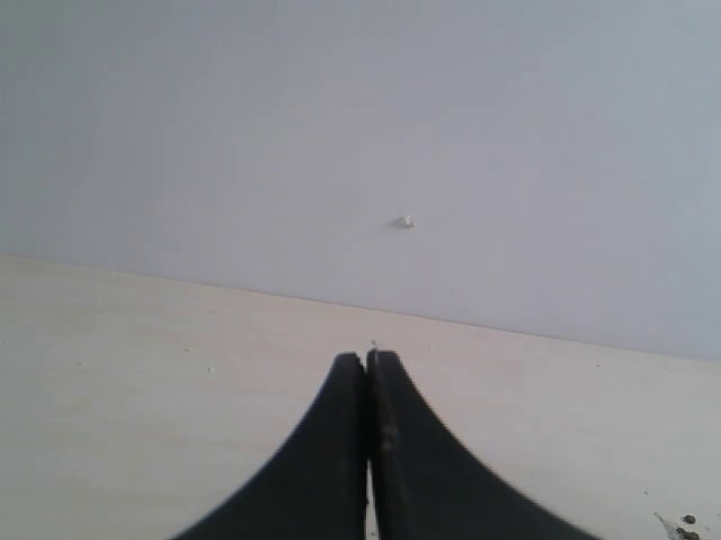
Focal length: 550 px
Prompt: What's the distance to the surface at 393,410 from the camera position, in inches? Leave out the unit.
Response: 3.5

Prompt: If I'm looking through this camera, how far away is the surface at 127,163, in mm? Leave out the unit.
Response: 607

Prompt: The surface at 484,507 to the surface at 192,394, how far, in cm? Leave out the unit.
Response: 46.0

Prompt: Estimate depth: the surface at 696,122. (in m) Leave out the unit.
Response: 0.616

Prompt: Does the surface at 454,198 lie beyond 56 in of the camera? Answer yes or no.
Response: no

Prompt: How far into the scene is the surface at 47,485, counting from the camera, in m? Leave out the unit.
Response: 0.367

